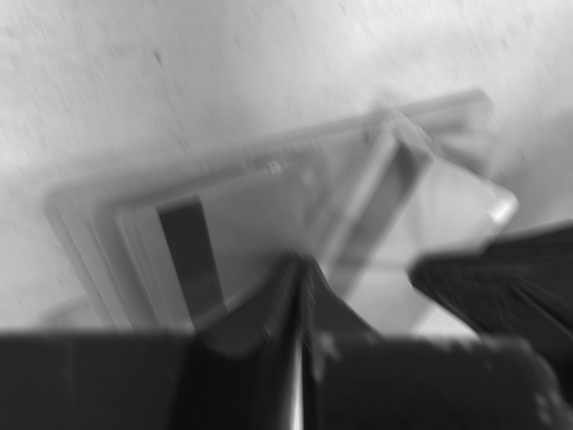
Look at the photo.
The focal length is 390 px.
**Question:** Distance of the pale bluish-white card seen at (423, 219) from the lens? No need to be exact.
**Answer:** 6 inches

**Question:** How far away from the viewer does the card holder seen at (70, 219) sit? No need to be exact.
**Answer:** 5 inches

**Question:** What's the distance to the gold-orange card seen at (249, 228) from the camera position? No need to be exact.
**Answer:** 5 inches

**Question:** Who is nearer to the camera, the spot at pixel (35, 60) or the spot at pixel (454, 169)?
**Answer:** the spot at pixel (35, 60)

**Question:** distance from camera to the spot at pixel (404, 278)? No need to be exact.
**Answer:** 6 inches

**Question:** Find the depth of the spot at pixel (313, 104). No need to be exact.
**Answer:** 5 inches

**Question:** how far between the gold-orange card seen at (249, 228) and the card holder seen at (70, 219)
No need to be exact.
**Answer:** 2 inches

